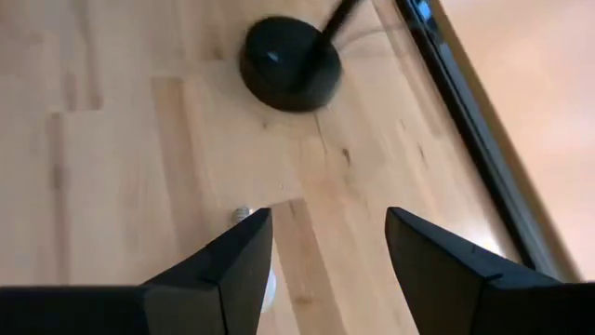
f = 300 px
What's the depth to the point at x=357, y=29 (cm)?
approx. 45.5 cm

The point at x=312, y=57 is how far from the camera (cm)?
approx. 35.8 cm

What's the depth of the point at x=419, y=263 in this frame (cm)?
approx. 8.0 cm

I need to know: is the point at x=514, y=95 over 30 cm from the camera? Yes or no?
yes

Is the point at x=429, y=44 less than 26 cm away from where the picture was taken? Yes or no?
no

